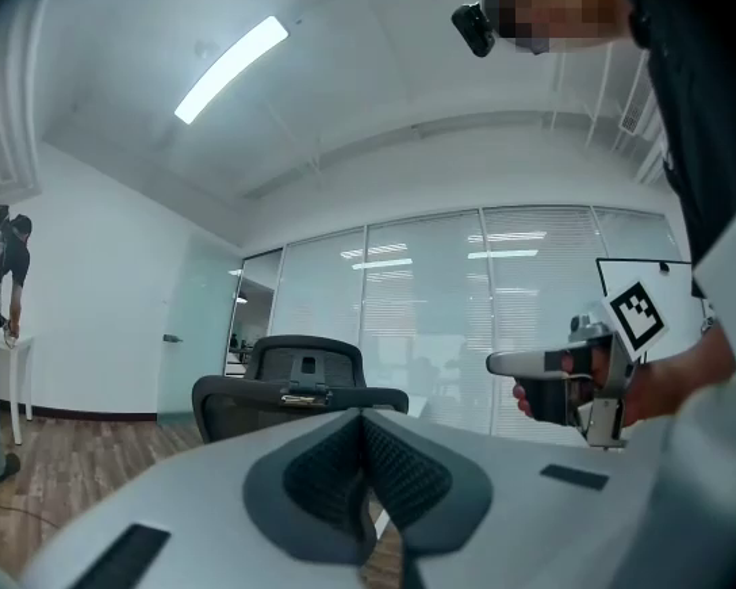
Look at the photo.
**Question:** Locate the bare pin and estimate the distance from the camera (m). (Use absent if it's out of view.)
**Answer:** absent

**Question:** From this vantage point, how far off is the chair in m? Digits only. (Use absent if it's out of view.)
**Answer:** 0.35

